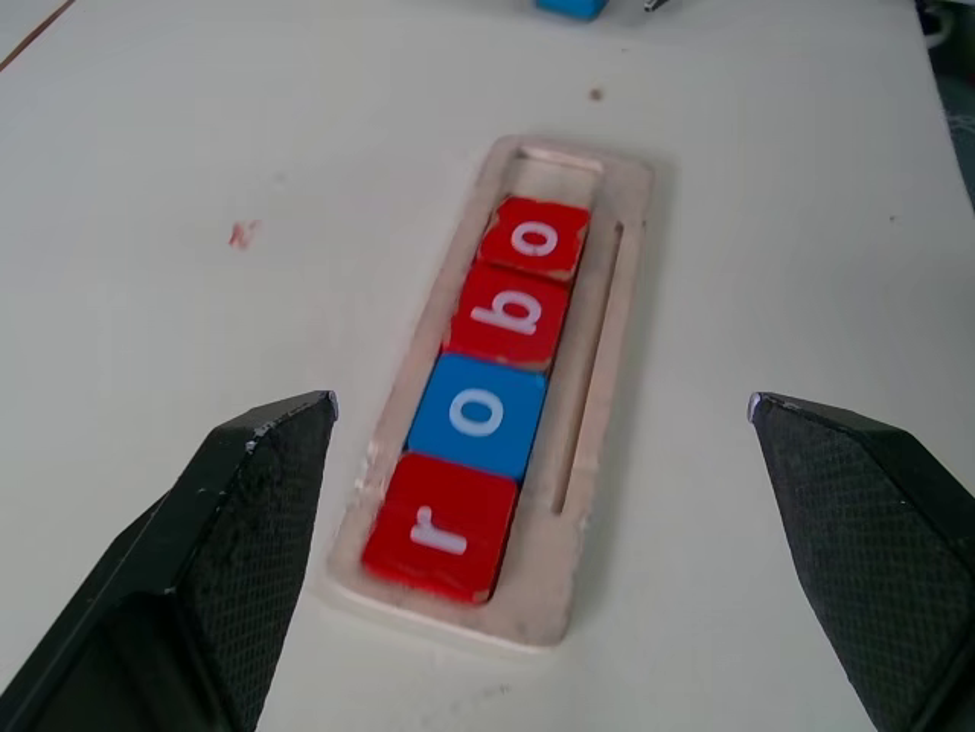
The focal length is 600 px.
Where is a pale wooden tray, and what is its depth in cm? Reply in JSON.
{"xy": [526, 613], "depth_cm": 13.9}
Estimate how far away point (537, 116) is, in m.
0.23
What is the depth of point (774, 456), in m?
0.09
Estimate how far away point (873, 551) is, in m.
0.07
